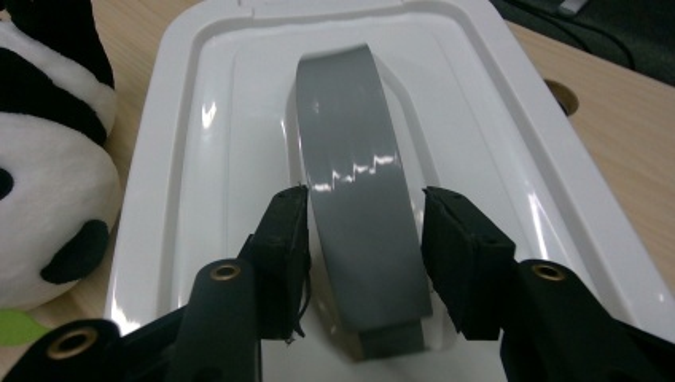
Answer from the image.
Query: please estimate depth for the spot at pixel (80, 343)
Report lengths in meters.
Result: 0.056
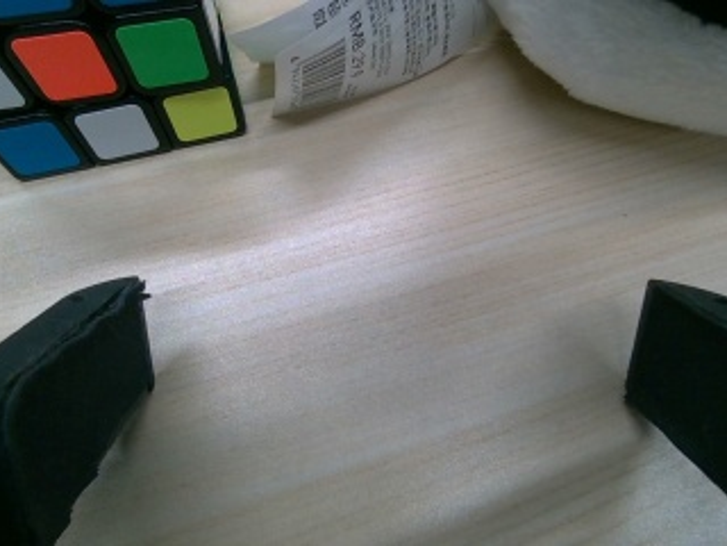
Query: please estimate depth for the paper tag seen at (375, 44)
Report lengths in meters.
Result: 0.148
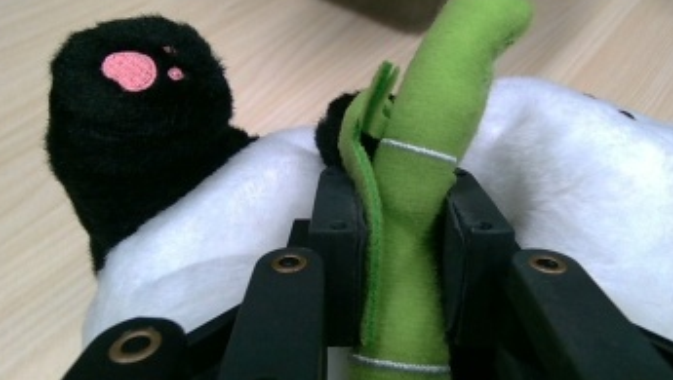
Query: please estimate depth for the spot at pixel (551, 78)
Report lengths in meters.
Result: 0.294
